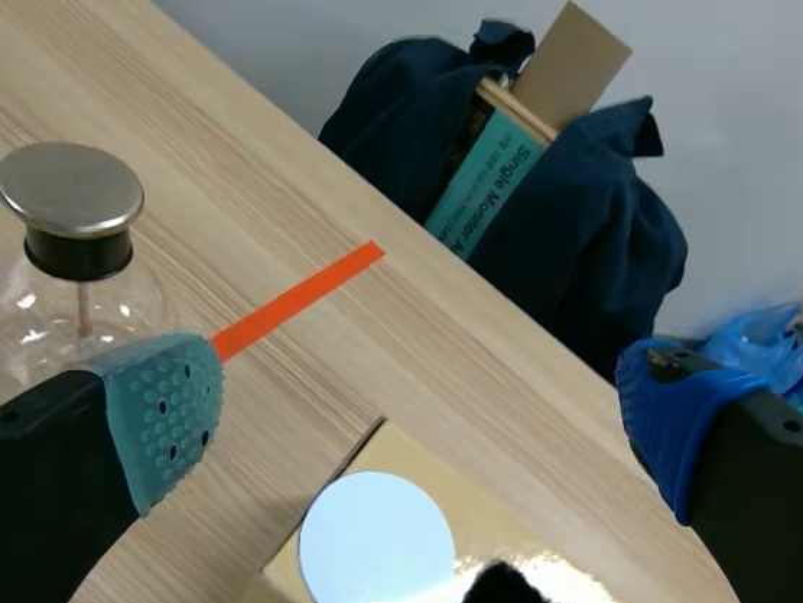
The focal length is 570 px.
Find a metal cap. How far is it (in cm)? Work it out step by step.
Position in the image: (75, 195)
Edges: (72, 143), (72, 279)
Size in the image = 279 - 143 = 136 px
Actual size ≈ 5.6 cm
Distance = focal length × actual size / size in the image = 570 × 5.6 / 136 = 23.5 cm
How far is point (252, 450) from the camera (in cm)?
34.7
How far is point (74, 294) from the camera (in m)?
0.246
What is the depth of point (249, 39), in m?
0.827
